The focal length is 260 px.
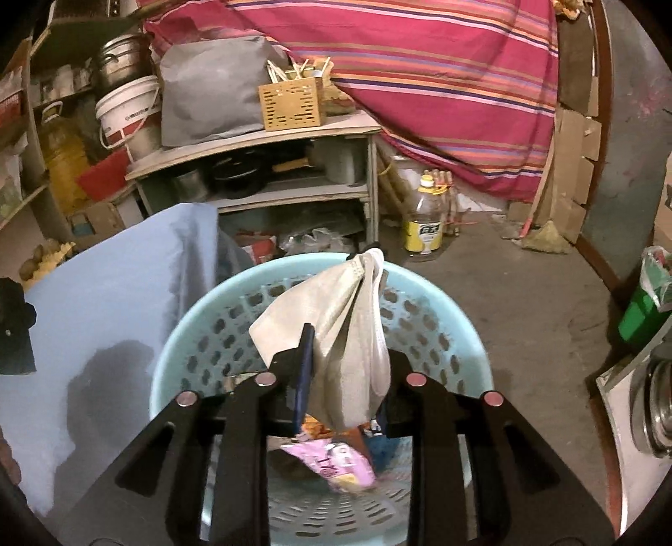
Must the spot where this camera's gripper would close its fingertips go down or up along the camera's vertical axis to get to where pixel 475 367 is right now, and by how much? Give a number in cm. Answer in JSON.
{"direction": "down", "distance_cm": 3.3}

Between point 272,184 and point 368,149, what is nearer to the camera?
point 368,149

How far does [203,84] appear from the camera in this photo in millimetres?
525

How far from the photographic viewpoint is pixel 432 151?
95.5 cm

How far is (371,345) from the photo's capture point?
0.090 meters

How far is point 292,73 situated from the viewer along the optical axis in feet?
1.716

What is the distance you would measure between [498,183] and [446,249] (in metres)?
0.443

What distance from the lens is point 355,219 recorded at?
0.981 meters

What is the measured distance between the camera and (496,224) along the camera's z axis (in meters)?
1.171

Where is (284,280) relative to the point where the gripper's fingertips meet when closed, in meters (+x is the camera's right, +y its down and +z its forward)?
(-0.052, -0.024, 0.124)

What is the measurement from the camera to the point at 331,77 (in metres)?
0.731

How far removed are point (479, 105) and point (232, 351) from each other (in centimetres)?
113.0

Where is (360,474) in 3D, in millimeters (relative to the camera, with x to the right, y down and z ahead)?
(24, 197, 189)

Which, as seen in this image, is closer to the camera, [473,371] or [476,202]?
[473,371]

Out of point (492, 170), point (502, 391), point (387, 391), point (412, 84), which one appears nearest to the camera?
point (387, 391)

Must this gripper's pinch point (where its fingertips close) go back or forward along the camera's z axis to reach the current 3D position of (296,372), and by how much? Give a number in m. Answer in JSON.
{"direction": "back", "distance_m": 0.047}

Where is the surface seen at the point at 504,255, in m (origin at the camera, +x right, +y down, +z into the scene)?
(0.761, -0.053, 0.991)

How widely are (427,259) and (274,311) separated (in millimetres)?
949

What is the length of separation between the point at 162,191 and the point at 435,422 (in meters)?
0.966

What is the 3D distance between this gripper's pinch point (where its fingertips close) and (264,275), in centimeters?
13.6

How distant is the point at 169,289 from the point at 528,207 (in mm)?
1523

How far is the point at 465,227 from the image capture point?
1.171 metres

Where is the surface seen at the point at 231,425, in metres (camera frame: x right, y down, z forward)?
(-0.027, 0.040, 0.054)

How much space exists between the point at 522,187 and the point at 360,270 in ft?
4.496

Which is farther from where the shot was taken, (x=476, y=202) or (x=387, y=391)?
(x=476, y=202)

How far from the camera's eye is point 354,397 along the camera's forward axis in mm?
91

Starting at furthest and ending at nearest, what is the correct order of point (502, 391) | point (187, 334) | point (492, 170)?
point (492, 170) → point (502, 391) → point (187, 334)
